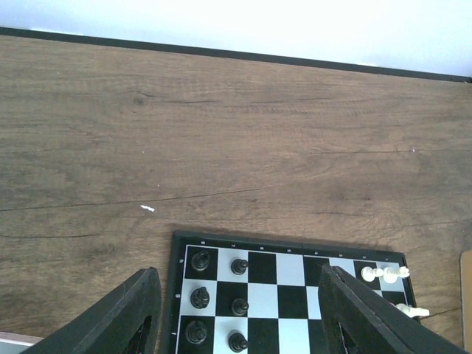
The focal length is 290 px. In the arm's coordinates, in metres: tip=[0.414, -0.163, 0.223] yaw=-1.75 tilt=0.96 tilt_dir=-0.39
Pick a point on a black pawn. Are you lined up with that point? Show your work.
Black pawn: at (195, 331)
Going straight down, the gripper lands at: (179, 316)
Gap right in the image: about 0.014 m
Gap up in the image: about -0.012 m
Image right, in the arm's axes = (cos(yaw), sin(yaw)) = (cos(-1.75), sin(-1.75)) = (-0.178, -0.984)
Image up, in the arm's axes = (-sin(yaw), cos(yaw)) = (0.984, -0.178)
Move = gap right * image right + gap up * image up = 0.014 * (-0.178, -0.984) + (-0.012) * (0.984, -0.178) = (-0.014, -0.012) m
New position = tip + move = (0.414, -0.163) + (-0.014, -0.012) = (0.400, -0.175) m
Length of the move = sqrt((-0.014)^2 + (-0.012)^2) = 0.018 m
Lined up (within 0.02 m)? 0.018 < 0.02, so yes
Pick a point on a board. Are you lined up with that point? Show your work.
Board: at (281, 324)
Going straight down, the gripper lands at: (179, 316)
Gap right in the image: about 0.099 m
Gap up in the image: about -0.006 m
Image right, in the arm's axes = (cos(yaw), sin(yaw)) = (cos(-1.75), sin(-1.75)) = (-0.178, -0.984)
Image up, in the arm's axes = (-sin(yaw), cos(yaw)) = (0.984, -0.178)
Move = gap right * image right + gap up * image up = 0.099 * (-0.178, -0.984) + (-0.006) * (0.984, -0.178) = (-0.024, -0.096) m
New position = tip + move = (0.414, -0.163) + (-0.024, -0.096) = (0.390, -0.259) m
Length of the move = sqrt((-0.024)^2 + (-0.096)^2) = 0.099 m
Lined up (within 0.02 m)? 0.099 >= 0.02, so no
